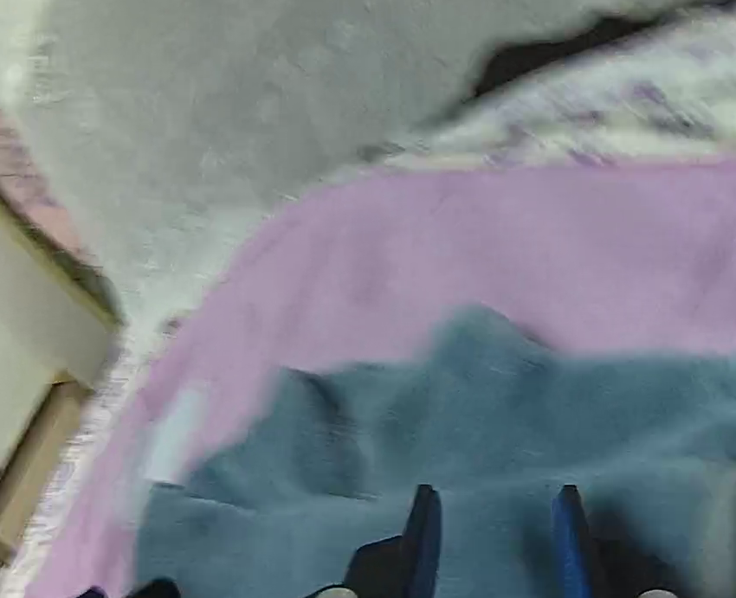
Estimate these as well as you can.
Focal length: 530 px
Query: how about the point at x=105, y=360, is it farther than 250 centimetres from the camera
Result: no
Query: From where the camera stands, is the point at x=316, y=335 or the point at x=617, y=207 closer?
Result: the point at x=617, y=207
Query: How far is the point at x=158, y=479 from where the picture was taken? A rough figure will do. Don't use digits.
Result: forty-six centimetres
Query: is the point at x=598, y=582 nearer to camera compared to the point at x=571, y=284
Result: yes
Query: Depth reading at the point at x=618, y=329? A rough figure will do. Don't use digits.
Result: twenty centimetres
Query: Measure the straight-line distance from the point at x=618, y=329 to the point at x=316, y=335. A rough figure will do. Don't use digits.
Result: twenty-five centimetres
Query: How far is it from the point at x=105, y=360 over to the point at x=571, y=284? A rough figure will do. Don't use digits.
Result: one hundred seventy-three centimetres
